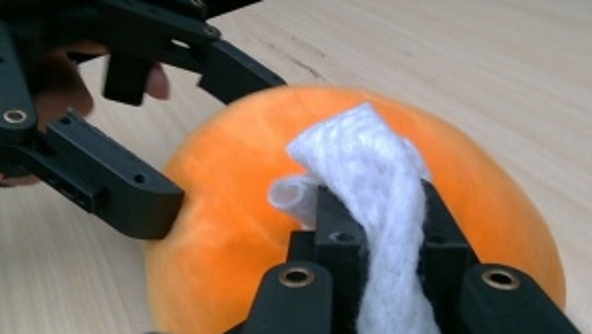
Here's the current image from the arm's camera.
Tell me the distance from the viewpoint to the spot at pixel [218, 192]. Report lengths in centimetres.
11.6 centimetres.

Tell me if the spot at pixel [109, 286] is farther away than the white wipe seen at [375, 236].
Yes.

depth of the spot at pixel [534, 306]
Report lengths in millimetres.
59 millimetres.

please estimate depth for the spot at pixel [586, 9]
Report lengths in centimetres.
40.5 centimetres.

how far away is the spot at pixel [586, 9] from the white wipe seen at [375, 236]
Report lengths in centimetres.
45.3 centimetres.

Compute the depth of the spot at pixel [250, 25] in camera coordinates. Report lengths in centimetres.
48.1 centimetres.

